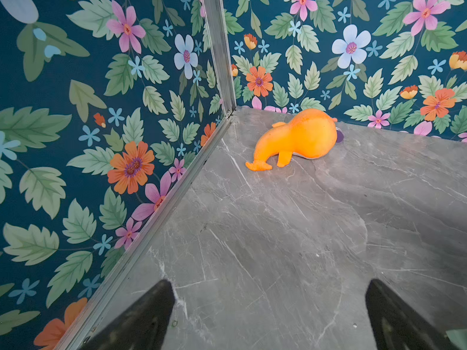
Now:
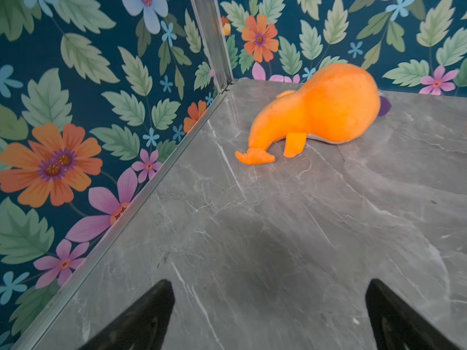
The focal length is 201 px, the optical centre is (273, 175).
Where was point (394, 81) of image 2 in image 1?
[351, 117]
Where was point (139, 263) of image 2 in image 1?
[188, 230]
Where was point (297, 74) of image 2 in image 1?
[285, 106]
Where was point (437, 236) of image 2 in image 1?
[365, 213]
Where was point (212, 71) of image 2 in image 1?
[221, 100]
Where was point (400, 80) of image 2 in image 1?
[355, 116]
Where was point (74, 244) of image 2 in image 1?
[134, 221]
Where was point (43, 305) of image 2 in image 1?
[116, 261]
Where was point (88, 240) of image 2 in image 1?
[141, 220]
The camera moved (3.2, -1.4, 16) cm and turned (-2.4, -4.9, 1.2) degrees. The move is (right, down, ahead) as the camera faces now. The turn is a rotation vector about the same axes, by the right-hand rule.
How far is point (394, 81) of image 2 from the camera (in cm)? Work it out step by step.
Match in image 1: (351, 117)
Lens distortion: small, but non-square pixels can throw off triangulation
Depth by eye ≈ 40.2 cm
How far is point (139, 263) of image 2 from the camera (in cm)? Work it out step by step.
Match in image 1: (188, 230)
Lens distortion: small, but non-square pixels can throw off triangulation
Depth by eye ≈ 23.8 cm
